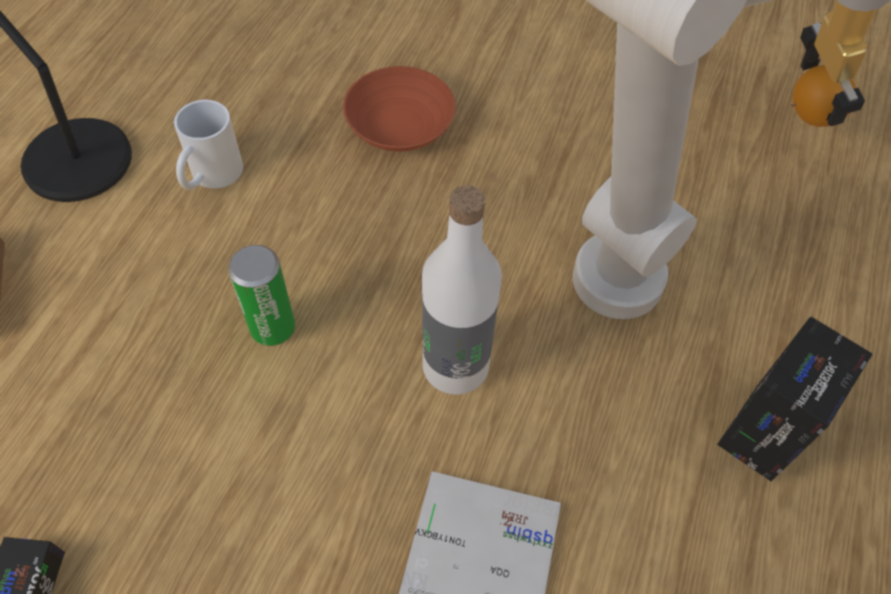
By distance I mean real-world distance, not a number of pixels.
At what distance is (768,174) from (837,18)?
236 millimetres

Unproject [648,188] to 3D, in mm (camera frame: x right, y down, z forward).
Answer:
(192, -102, 789)

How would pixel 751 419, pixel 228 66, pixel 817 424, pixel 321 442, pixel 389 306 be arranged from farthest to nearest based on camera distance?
pixel 228 66 → pixel 389 306 → pixel 321 442 → pixel 751 419 → pixel 817 424

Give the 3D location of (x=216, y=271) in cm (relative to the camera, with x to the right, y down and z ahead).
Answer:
(-27.9, -3.1, 101.6)

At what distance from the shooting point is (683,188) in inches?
43.35

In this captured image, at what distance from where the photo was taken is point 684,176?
1112 millimetres

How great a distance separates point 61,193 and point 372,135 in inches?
15.86

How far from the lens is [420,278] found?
1017mm

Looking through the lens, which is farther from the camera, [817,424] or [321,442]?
[321,442]

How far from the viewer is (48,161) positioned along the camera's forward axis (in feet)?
3.54

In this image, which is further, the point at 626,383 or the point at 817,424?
the point at 626,383

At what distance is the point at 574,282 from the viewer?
3.314ft

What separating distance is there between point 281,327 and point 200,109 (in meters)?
0.32

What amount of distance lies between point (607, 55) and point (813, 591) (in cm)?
77.5

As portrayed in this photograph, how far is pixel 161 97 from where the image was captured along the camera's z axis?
3.831ft

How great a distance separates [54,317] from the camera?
0.98 m

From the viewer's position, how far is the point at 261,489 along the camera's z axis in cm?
87.3
